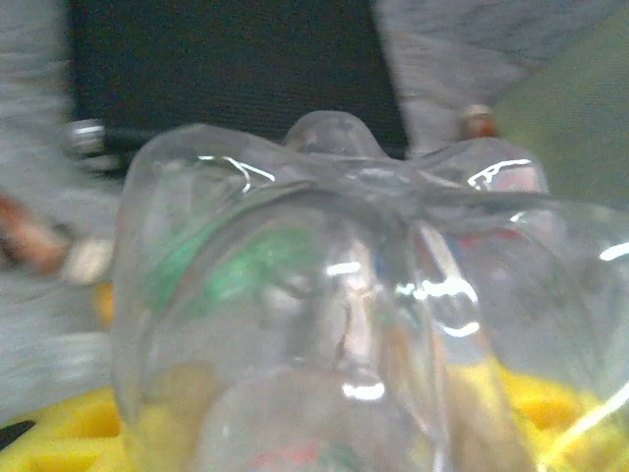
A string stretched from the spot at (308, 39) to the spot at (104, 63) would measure 179 millimetres.
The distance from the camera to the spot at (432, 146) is 503 millimetres.
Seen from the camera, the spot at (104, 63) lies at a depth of 257 millimetres.
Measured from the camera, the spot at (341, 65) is 369 millimetres away.
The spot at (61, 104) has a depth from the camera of 298 millimetres.
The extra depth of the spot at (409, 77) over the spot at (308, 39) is 165 millimetres.
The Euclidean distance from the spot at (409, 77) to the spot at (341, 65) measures 190 millimetres.
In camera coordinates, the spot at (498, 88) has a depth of 630 millimetres.
